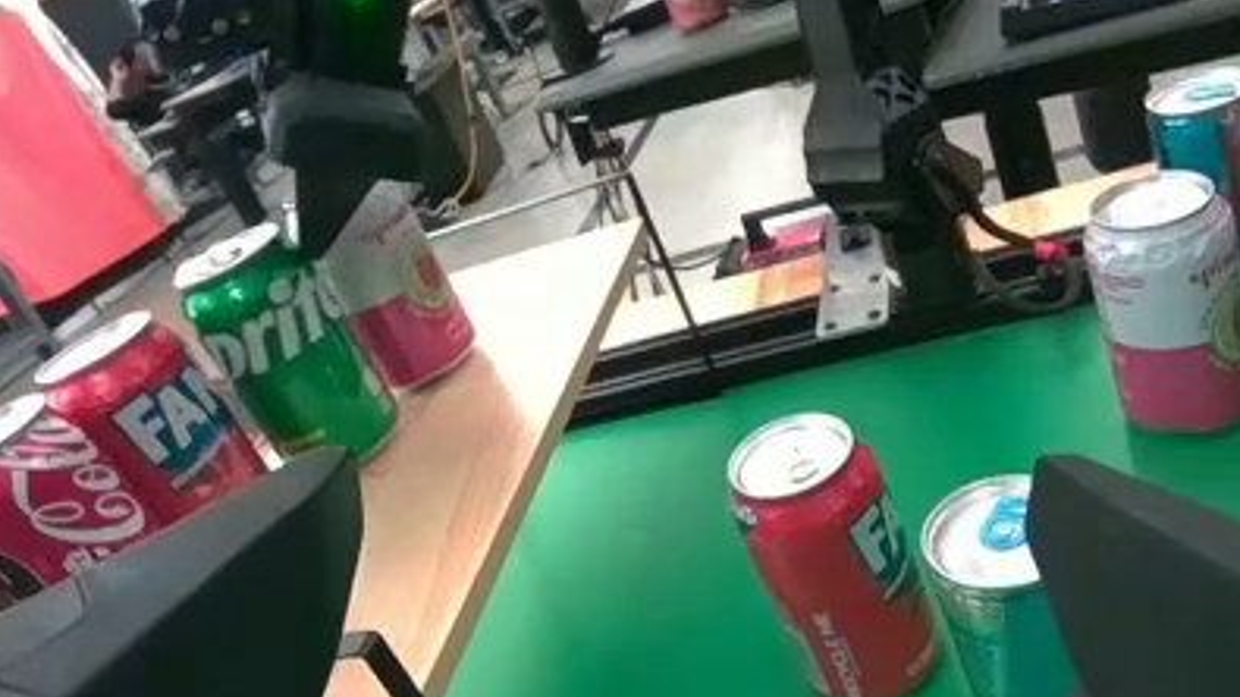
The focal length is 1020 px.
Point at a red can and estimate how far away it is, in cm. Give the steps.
Pixel: (817, 513)
Edges: (767, 587), (901, 534)
Apparent size = √((901 − 767)² + (587 − 534)²) = 144 px
Actual size ≈ 6.0 cm
Distance = focal length × actual size / apparent size = 1020 × 6.0 / 144 = 42.5 cm
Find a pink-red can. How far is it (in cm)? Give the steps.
Pixel: (1156, 233)
Edges: (1144, 176), (1206, 432)
Apparent size = √((1206 − 1144)² + (432 − 176)²) = 263 px
Actual size ≈ 13.1 cm
Distance = focal length × actual size / apparent size = 1020 × 13.1 / 263 = 50.8 cm
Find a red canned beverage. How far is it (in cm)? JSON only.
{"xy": [127, 384], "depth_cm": 42.6}
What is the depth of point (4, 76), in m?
5.158
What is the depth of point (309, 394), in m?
0.482
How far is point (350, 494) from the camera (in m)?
0.106
